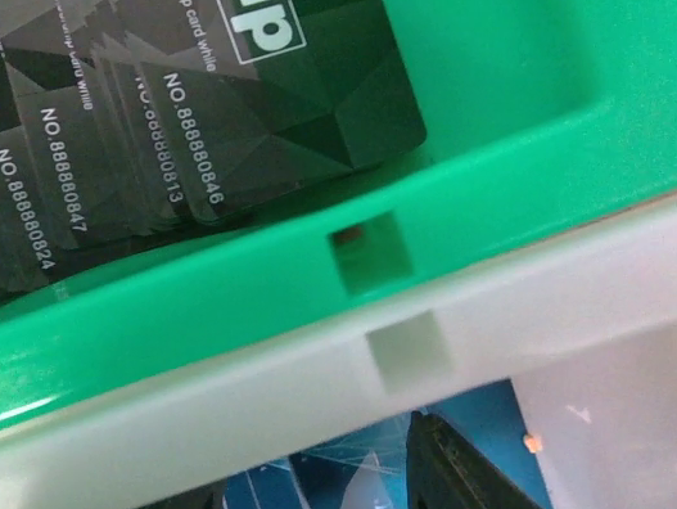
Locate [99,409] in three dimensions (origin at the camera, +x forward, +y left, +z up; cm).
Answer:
(5.1, 2.5, -1.6)

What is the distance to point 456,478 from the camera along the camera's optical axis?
2.81 inches

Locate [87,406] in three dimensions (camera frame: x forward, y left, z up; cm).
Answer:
(5.1, 2.7, -1.6)

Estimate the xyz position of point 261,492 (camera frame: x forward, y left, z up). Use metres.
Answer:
(0.128, 0.020, -0.062)

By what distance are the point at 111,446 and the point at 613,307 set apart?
2.13 inches

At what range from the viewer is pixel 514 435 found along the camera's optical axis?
12.8 cm

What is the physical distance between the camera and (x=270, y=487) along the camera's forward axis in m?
0.128

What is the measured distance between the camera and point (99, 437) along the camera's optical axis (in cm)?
5.0

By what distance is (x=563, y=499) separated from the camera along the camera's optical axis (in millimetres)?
129

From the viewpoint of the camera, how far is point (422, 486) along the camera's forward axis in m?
0.090

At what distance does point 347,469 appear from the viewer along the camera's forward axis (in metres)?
0.128

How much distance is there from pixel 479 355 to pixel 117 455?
3.9 centimetres

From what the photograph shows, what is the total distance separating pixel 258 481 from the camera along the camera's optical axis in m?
0.127

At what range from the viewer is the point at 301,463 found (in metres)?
0.127
